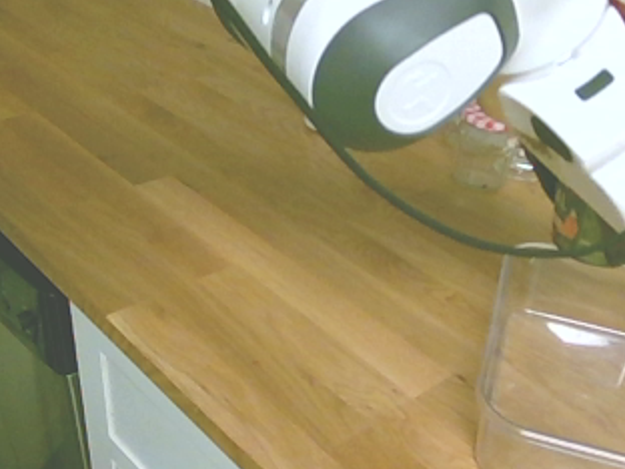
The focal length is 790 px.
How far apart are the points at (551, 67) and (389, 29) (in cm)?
11.2
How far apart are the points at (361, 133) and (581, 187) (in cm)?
17.6
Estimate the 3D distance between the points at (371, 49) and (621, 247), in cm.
27.9
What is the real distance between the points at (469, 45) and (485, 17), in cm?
1.4
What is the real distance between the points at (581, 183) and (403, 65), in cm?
17.7
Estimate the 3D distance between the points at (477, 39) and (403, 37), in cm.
3.8
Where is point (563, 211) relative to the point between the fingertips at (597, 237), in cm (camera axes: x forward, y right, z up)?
1.4, -2.2, 2.2
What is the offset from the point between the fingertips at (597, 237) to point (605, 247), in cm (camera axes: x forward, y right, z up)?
-5.1, -1.2, -1.2
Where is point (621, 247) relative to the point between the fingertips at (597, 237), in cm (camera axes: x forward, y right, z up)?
-5.9, -0.3, -1.3
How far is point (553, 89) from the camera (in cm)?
42.7
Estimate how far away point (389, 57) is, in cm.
35.5
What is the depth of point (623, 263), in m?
0.575
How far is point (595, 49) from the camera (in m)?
0.421
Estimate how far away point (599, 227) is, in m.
0.539
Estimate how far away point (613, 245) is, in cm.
54.2
